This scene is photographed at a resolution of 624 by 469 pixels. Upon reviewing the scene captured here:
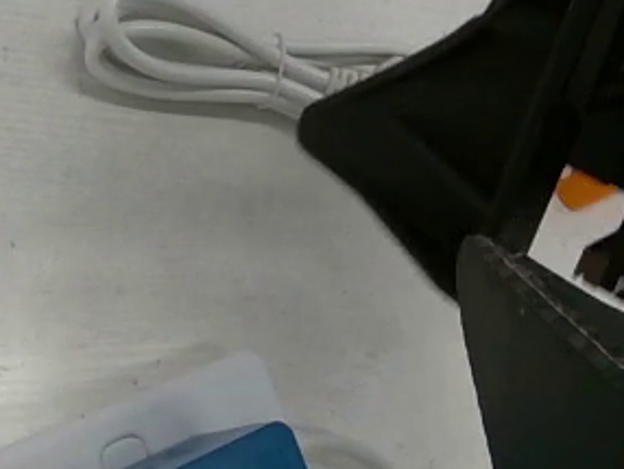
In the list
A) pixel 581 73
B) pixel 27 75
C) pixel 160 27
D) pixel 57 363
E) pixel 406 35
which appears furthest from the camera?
pixel 406 35

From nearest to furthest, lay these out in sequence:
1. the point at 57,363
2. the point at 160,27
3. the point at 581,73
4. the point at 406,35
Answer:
the point at 581,73
the point at 57,363
the point at 160,27
the point at 406,35

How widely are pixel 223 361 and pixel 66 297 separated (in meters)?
0.063

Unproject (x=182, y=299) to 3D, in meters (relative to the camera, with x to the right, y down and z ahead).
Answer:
(-0.051, 0.025, 0.336)

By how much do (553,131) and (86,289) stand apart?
19.8cm

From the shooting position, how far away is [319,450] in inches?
13.72

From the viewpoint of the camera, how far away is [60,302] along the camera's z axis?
1.019 ft

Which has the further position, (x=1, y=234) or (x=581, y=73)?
(x=1, y=234)

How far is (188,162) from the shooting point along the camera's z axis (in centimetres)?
35.4

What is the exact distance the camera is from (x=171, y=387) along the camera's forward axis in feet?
0.962

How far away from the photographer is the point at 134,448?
0.281 meters

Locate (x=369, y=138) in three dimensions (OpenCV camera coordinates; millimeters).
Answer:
(15, -25, 221)

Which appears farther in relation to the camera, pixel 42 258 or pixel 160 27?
pixel 160 27

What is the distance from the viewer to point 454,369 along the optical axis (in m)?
0.394

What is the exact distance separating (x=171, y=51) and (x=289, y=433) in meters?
0.186

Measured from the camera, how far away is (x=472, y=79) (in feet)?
0.641

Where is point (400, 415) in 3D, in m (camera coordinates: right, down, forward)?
(0.037, 0.076, 0.372)

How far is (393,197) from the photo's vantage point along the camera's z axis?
0.219 m

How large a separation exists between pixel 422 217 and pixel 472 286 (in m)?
0.070

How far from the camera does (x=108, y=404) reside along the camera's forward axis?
310mm

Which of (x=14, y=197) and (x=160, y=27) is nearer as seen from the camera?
(x=14, y=197)

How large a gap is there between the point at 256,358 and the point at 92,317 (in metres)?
0.062

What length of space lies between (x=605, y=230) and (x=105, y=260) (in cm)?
27.9
